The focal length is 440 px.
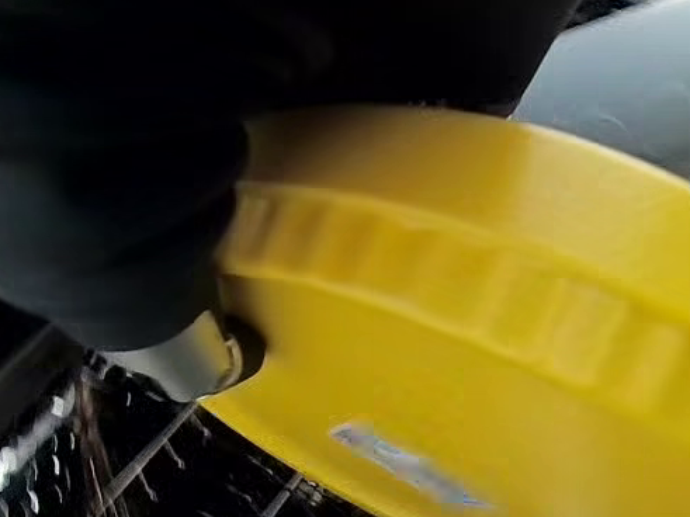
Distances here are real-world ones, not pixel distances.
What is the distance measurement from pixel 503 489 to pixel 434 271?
9.2 cm

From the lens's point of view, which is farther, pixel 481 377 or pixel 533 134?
pixel 481 377

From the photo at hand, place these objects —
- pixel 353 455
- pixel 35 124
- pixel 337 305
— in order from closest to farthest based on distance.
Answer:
1. pixel 35 124
2. pixel 337 305
3. pixel 353 455

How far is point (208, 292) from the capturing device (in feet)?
0.25

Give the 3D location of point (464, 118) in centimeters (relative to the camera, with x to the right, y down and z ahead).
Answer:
(1.8, -2.1, 6.8)

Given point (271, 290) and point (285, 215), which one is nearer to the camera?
point (285, 215)

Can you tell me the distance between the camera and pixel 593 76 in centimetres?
20.2

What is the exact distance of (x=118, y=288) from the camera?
61mm

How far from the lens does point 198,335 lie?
0.08 meters

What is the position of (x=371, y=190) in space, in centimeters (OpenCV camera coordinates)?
(0.4, -1.0, 6.7)

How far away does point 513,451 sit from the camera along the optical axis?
10.1 cm

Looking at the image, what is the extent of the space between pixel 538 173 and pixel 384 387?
0.07 m

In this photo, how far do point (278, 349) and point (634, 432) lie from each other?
8.1 cm

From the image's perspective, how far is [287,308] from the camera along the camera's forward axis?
9.9 centimetres

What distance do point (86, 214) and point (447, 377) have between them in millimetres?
71

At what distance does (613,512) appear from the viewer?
0.10 metres

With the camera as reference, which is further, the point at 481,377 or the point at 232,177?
the point at 481,377

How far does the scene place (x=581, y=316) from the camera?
54 mm

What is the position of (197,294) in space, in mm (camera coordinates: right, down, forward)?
(-24, 6, 73)

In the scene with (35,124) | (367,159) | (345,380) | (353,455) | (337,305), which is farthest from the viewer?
(353,455)

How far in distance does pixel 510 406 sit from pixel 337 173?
0.06m

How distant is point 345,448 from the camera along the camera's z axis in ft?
0.50

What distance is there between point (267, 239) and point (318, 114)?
2.3 cm
